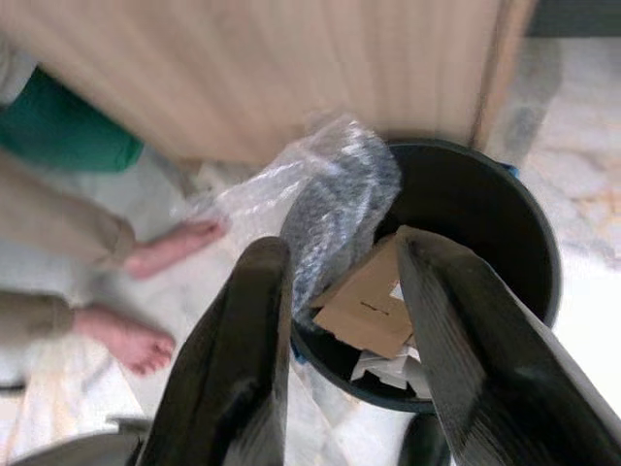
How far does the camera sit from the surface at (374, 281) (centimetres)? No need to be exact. 53 cm
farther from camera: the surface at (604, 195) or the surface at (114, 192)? The surface at (114, 192)
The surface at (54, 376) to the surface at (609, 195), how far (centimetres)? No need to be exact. 109 cm
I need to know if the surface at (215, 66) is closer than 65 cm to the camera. Yes
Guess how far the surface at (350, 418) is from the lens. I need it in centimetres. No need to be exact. 63 cm
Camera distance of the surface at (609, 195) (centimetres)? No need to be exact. 61 cm
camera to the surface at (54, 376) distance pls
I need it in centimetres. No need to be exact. 82 cm
